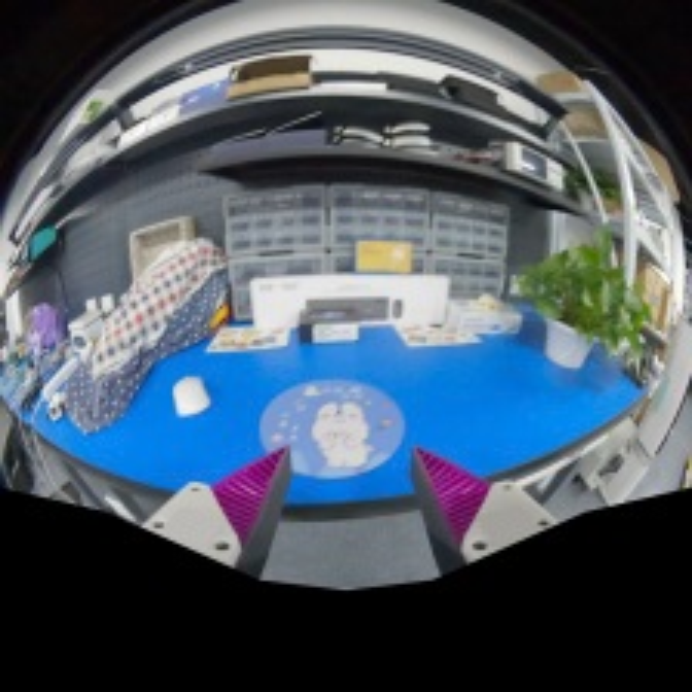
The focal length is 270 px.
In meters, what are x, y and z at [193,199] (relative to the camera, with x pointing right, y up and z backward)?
(-0.534, 0.507, -0.723)

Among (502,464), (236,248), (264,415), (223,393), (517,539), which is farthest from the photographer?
(236,248)

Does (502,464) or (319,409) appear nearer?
(502,464)

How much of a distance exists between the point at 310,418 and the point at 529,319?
860 mm

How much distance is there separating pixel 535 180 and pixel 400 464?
761 millimetres

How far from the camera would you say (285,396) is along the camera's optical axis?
1.481 ft

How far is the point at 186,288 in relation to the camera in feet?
2.040

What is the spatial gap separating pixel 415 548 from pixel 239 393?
951mm

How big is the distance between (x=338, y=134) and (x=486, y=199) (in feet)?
1.959

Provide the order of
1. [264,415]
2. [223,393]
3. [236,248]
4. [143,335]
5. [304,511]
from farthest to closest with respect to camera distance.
1. [236,248]
2. [143,335]
3. [223,393]
4. [264,415]
5. [304,511]

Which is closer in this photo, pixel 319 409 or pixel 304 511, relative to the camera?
pixel 304 511

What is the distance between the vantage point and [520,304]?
0.984m

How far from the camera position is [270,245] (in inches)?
27.10

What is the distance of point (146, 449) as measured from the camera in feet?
1.012

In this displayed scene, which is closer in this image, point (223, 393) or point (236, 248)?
point (223, 393)

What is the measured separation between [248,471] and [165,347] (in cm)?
61.1

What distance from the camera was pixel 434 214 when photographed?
0.671 metres

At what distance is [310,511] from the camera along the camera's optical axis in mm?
275

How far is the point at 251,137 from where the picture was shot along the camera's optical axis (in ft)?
1.908

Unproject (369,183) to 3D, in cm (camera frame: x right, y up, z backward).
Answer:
(7.2, 51.7, -75.6)

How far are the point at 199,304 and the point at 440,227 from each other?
696 millimetres

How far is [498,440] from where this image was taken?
345 mm

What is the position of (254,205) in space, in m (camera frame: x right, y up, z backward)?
(-0.247, 0.375, -0.628)
